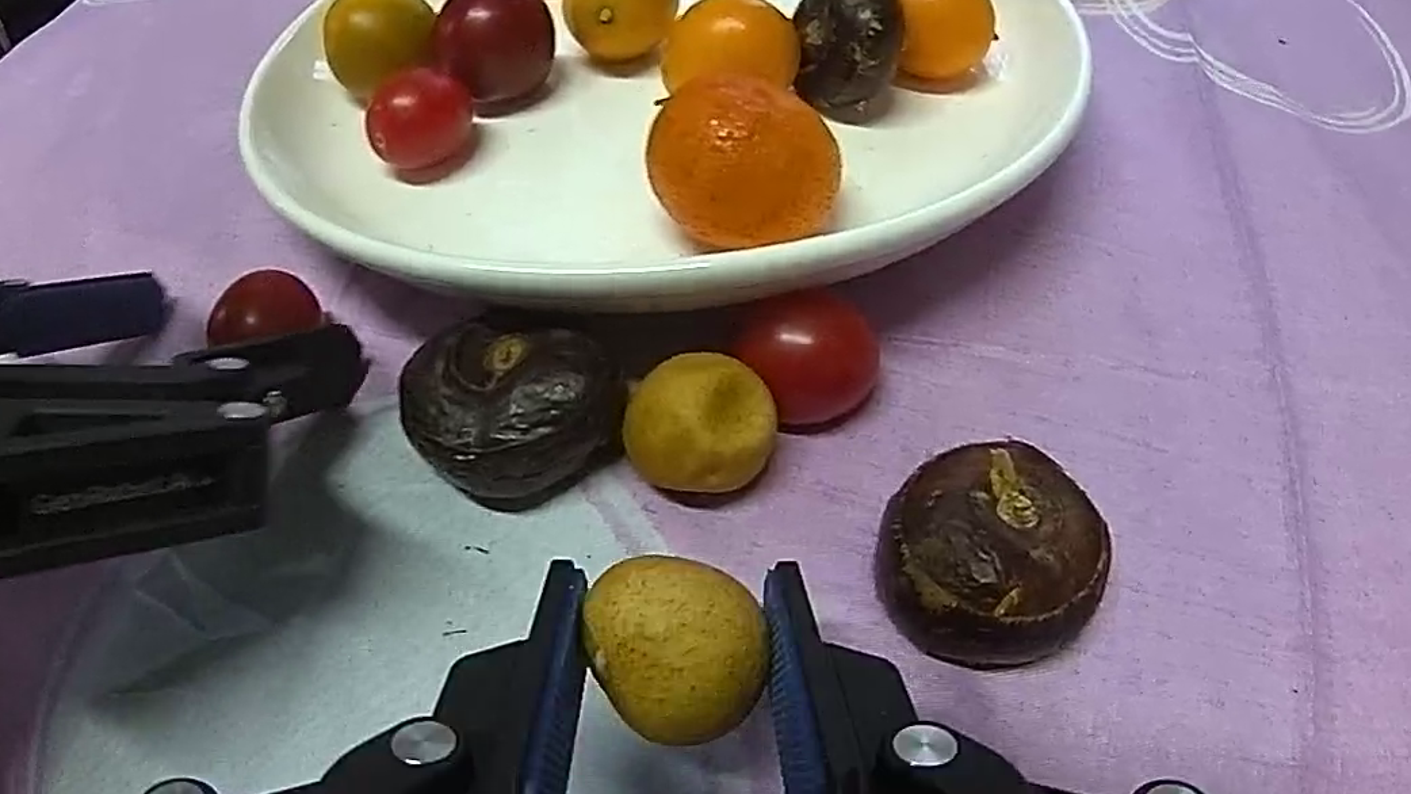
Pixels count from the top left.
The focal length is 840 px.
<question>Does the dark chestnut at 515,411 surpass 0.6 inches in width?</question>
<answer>Yep</answer>
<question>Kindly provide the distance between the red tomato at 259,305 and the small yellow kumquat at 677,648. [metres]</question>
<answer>Approx. 0.13 metres</answer>
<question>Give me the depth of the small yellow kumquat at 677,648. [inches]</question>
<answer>Approx. 4 inches</answer>
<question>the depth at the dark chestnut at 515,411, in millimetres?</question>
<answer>Approx. 153 millimetres</answer>
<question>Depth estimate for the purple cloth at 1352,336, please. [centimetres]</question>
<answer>Approx. 17 centimetres</answer>
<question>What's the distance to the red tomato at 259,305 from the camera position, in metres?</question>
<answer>Approx. 0.18 metres</answer>
